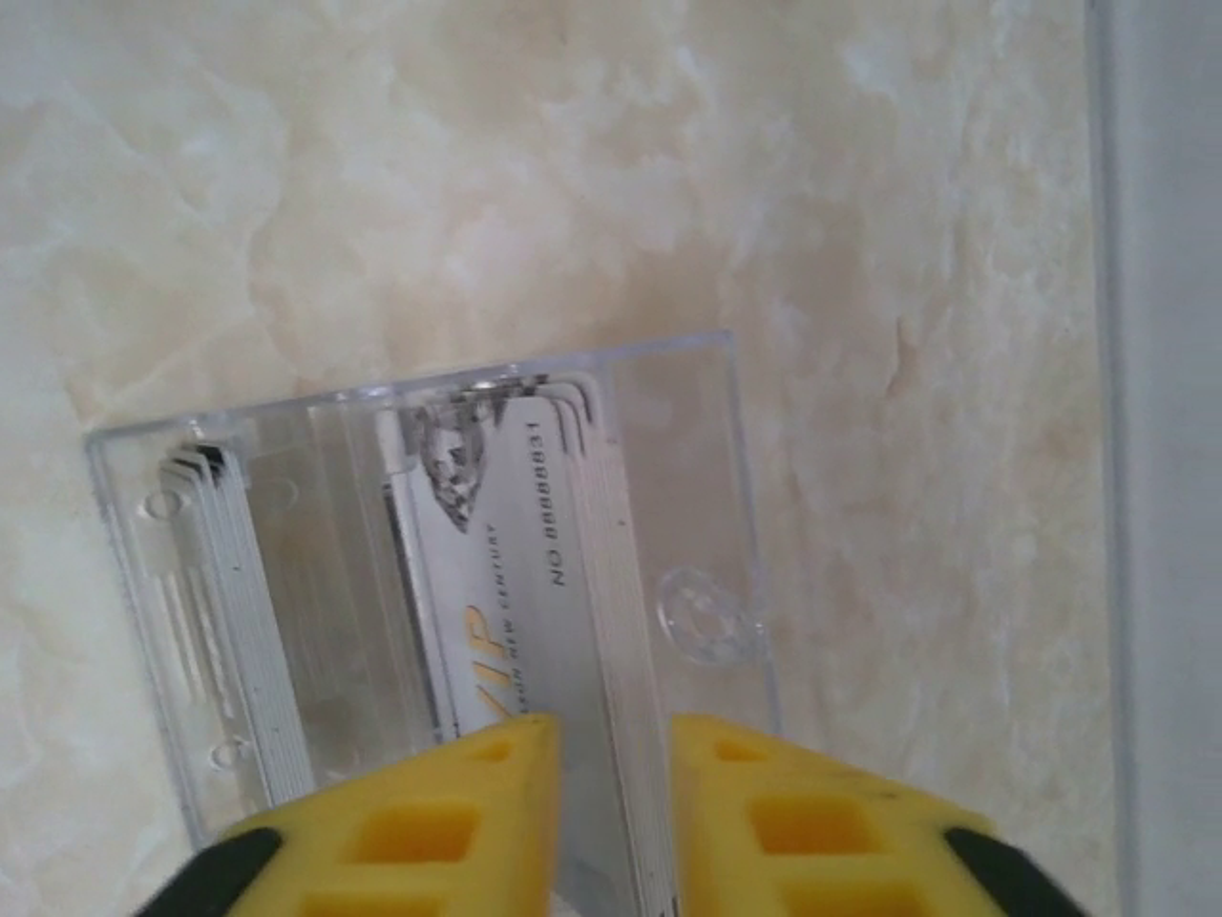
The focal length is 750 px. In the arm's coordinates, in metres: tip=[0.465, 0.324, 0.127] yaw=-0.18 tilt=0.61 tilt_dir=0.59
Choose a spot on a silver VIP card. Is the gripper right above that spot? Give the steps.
Silver VIP card: pixel (508, 574)
Going straight down, the gripper lands at: (548, 695)
Gap right in the image ≈ -0.004 m
Gap up in the image ≈ 0.018 m
Image right, in the arm's axes = (cos(yaw), sin(yaw)) = (cos(-0.18), sin(-0.18)) = (0.984, -0.179)
Image up, in the arm's axes = (-sin(yaw), cos(yaw)) = (0.179, 0.984)
Move = gap right × image right + gap up × image up = -0.004 × (0.984, -0.179) + 0.018 × (0.179, 0.984) = (-0.001, 0.018) m
New position = tip + move = (0.465, 0.324) + (-0.001, 0.018) = (0.464, 0.342) m
Distance to move = √((-0.001)² + 0.018²) = 0.018 m
Lined up (within 0.02 m)? 0.018 < 0.02, so yes
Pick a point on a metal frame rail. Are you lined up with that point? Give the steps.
Metal frame rail: pixel (1165, 459)
Going straight down, the gripper lands at: (548, 695)
Gap right in the image ≈ 0.321 m
Gap up in the image ≈ 0.029 m
Image right, in the arm's axes = (cos(yaw), sin(yaw)) = (cos(-0.18), sin(-0.18)) = (0.984, -0.179)
Image up, in the arm's axes = (-sin(yaw), cos(yaw)) = (0.179, 0.984)
Move = gap right × image right + gap up × image up = 0.321 × (0.984, -0.179) + 0.029 × (0.179, 0.984) = (0.321, -0.029) m
New position = tip + move = (0.465, 0.324) + (0.321, -0.029) = (0.786, 0.295) m
Distance to move = √(0.321² + (-0.029)²) = 0.322 m
Lined up (within 0.02 m)? 0.322 ≥ 0.02, so no
